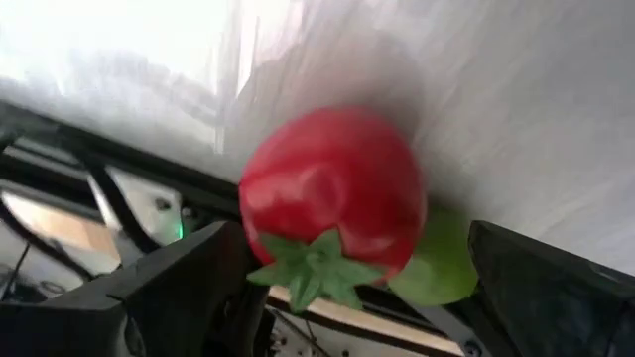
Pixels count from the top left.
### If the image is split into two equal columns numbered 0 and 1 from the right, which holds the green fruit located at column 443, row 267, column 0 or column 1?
column 0

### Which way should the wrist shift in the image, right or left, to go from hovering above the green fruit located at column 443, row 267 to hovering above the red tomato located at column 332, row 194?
left

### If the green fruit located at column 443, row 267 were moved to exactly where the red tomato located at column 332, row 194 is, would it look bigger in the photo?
yes

